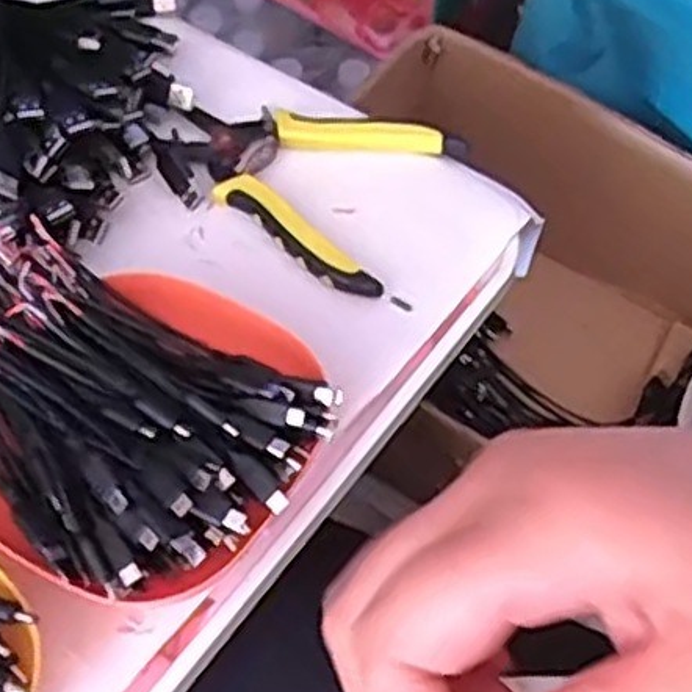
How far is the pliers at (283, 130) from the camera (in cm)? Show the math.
Opposite edges: (166, 183), (383, 285)
Real size across the line of sight ~ 12.4 cm
Size in the image = sqrt((383 - 166)**2 + (285 - 183)**2) = 240 px
Focal length ~ 1020 px
Distance from the camera = focal length * real size / size in the image = 1020 * 12.4 / 240 = 52.7 cm
